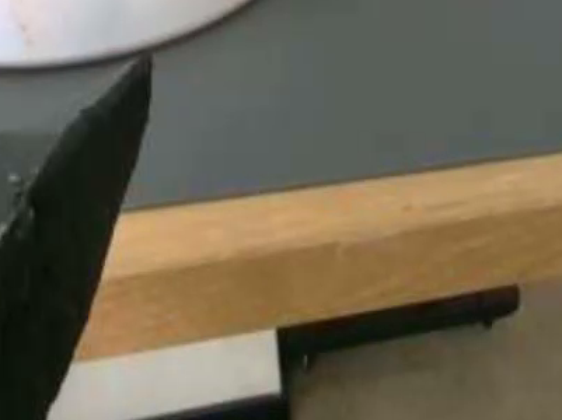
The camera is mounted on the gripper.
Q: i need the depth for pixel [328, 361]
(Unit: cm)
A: Roughly 124.7 centimetres from the viewpoint.
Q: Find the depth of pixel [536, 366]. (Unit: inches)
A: About 46.9 inches.
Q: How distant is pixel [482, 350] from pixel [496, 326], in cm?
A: roughly 6.0 centimetres
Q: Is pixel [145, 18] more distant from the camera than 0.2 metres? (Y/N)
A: Y.
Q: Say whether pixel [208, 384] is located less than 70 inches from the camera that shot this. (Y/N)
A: Y.
